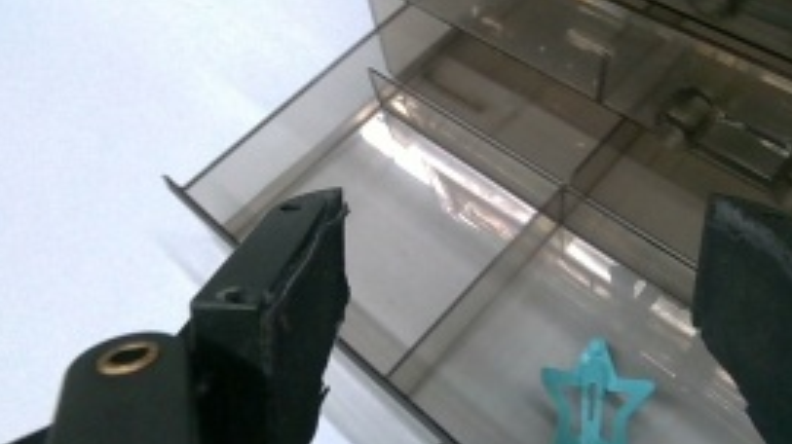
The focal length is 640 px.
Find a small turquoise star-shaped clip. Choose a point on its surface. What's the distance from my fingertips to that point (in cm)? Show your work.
Where the fingertips would meet: at (508, 223), depth: about 11.2 cm
Small turquoise star-shaped clip: at (594, 378), depth: about 14.9 cm
Ahead = object depth - fingertip depth = 14.9 - 11.2 = 3.7 cm
Right of the fingertips: about 2.3 cm
Down from the fingertips: about 3.9 cm
Distance = sqrt(ahead^2 + right^2 + down^2) = sqrt(3.7^2 + 2.3^2 + 3.9^2) = 5.8 cm
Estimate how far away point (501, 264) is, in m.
0.166
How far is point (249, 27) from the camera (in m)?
0.241
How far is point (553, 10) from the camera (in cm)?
14.6
